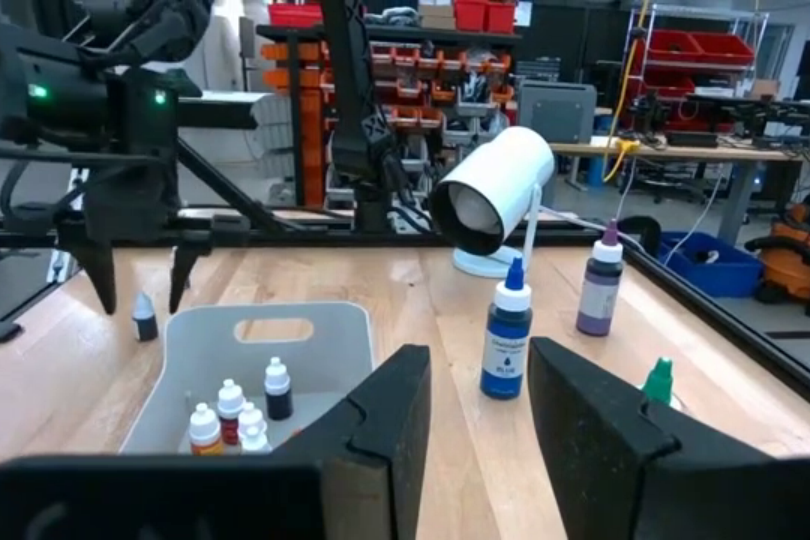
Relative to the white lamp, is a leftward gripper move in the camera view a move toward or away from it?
Away from
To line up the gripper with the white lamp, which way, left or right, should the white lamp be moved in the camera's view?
Left
